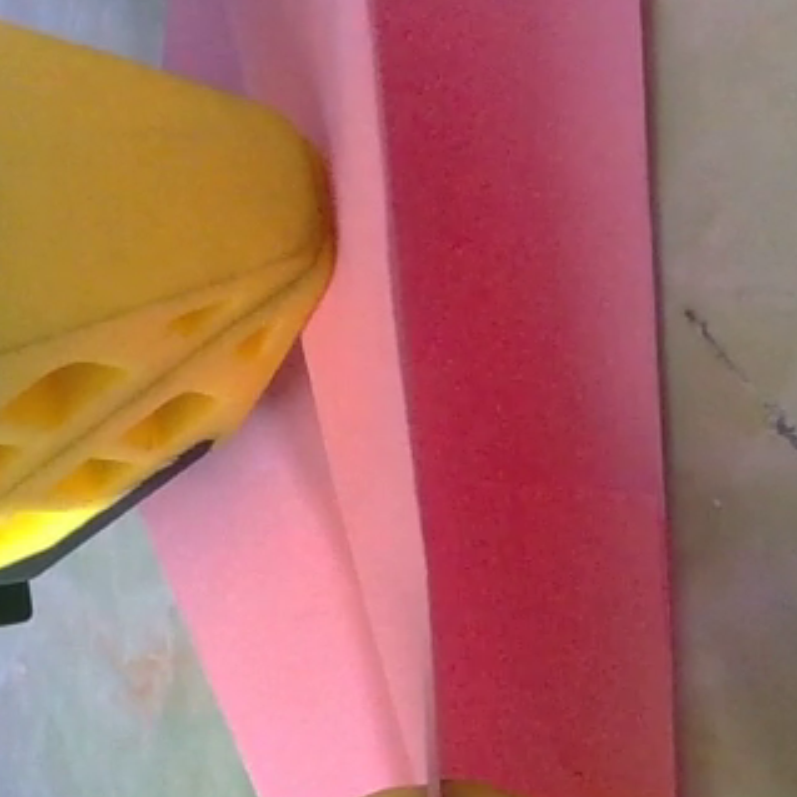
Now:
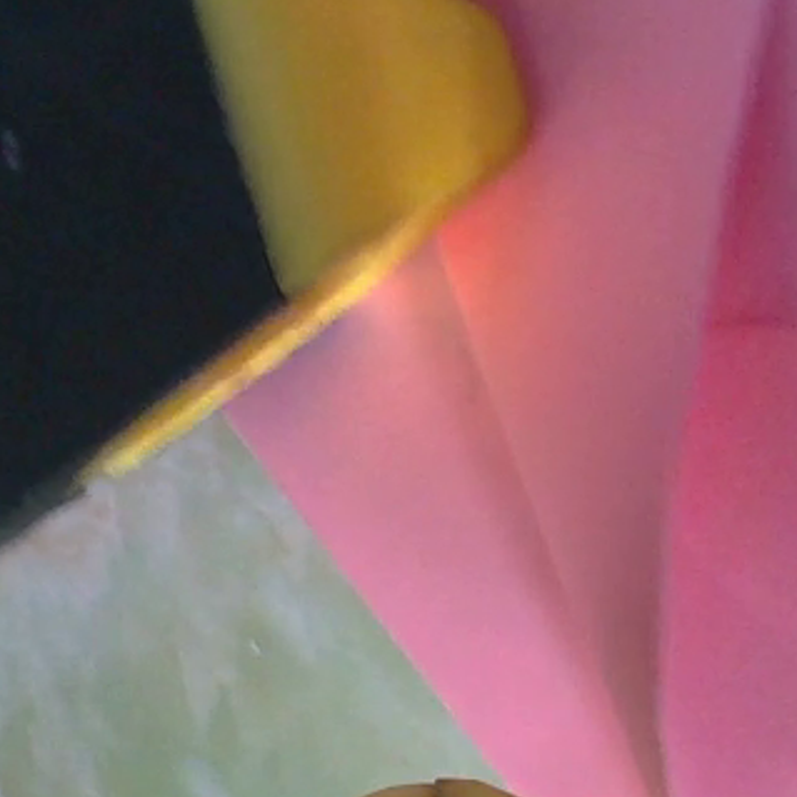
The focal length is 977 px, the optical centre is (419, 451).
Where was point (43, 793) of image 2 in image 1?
out of view
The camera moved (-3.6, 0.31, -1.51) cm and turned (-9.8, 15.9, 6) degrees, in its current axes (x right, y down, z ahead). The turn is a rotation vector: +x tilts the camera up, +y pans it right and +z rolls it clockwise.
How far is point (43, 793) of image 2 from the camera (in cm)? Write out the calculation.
Match in image 1: out of view, so can't triangulate
Depth by eye ≈ 23.2 cm
